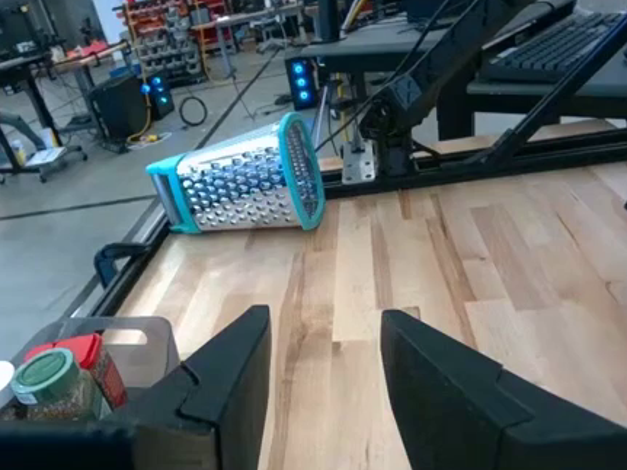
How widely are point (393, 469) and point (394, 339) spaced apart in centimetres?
28.6

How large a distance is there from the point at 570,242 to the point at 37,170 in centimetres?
452.8

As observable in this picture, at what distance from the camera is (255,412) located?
0.277 feet

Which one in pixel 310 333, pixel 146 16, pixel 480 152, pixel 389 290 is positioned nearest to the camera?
pixel 310 333

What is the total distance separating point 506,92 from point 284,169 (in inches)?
19.87

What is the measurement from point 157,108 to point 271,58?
5.402 feet

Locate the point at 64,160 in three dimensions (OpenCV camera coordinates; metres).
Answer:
(-2.330, -0.695, 4.267)

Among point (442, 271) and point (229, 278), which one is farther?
point (229, 278)

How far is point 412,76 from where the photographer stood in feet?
2.027

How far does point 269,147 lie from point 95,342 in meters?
0.325

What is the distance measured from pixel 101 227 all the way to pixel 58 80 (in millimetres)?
2788

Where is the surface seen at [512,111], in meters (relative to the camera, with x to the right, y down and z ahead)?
(0.364, -0.227, 0.891)

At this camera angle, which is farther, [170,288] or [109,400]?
[170,288]

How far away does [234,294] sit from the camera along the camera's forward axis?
56.0 centimetres

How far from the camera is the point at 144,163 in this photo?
3952mm

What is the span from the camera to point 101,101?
4.170 meters

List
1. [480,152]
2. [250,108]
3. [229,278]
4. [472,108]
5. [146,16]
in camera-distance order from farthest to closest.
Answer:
1. [146,16]
2. [250,108]
3. [472,108]
4. [480,152]
5. [229,278]

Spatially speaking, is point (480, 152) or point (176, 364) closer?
point (176, 364)

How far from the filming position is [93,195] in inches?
137.08

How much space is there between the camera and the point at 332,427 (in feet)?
1.239

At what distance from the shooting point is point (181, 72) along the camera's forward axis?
5.224 metres

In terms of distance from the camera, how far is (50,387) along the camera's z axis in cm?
30.8

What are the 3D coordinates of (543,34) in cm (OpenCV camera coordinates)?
(49.0, -43.0, 104.4)
